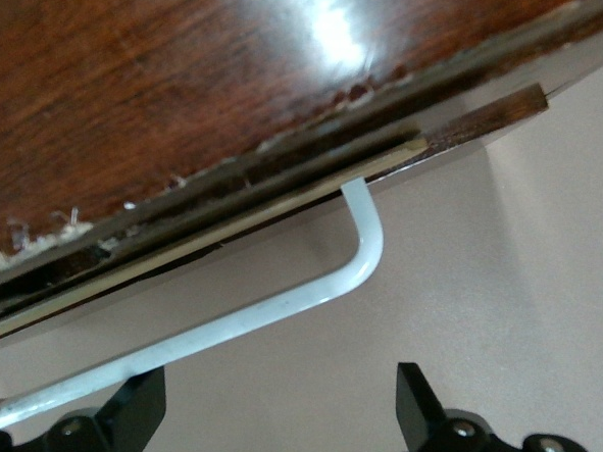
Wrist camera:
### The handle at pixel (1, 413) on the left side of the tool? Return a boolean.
true

